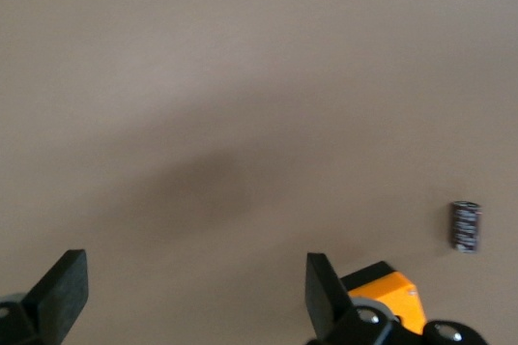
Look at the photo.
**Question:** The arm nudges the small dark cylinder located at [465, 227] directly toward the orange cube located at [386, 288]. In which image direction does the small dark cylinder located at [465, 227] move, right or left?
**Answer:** Left

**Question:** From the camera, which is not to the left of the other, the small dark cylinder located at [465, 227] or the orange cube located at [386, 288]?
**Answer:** The small dark cylinder

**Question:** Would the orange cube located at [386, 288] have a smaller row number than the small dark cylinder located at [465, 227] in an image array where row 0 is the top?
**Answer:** No

